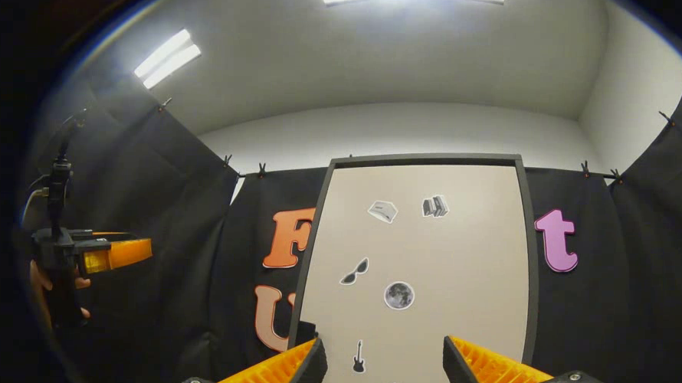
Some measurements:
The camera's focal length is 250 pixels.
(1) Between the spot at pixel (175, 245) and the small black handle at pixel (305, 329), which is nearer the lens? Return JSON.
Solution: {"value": "small black handle at pixel (305, 329)"}
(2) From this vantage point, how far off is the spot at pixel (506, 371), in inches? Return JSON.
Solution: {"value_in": 2.4}
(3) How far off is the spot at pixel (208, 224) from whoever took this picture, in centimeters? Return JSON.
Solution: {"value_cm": 95.2}
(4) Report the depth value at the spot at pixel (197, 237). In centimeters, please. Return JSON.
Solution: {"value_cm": 90.8}
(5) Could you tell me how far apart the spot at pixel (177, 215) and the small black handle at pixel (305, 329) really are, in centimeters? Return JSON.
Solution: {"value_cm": 93.1}
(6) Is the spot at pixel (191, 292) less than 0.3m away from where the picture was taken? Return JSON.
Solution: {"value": false}
